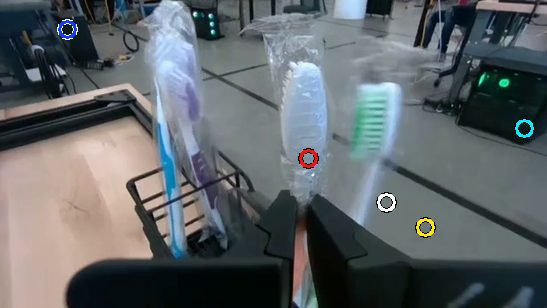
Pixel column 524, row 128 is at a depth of 1.95 meters.
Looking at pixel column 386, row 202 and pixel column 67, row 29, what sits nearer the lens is pixel column 386, row 202.
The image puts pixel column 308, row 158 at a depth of 0.10 meters.
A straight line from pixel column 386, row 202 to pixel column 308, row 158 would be 1.56 meters long.
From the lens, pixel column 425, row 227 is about 1.36 meters away.
